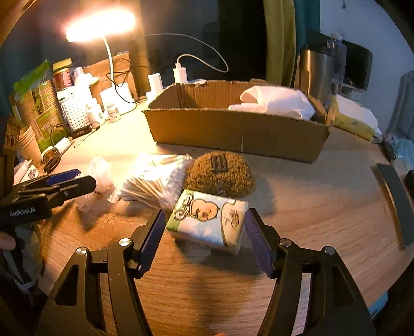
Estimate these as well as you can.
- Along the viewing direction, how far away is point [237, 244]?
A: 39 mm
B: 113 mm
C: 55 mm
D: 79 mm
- B
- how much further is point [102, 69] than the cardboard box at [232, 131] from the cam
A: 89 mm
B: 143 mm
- B
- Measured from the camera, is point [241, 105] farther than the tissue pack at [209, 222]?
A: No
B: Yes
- B
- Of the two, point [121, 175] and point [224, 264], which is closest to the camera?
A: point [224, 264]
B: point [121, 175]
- A
